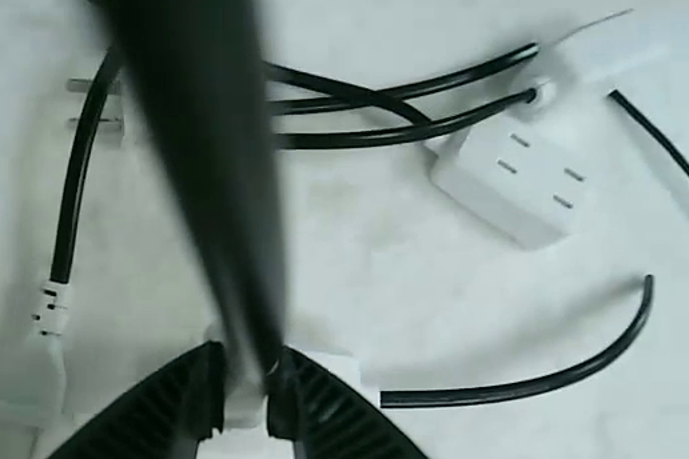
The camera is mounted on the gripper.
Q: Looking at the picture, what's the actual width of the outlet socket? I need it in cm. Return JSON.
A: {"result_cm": 3.4}
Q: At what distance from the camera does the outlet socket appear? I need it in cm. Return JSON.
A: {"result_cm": 20.1}
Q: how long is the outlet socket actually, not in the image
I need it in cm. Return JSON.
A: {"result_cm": 4.9}
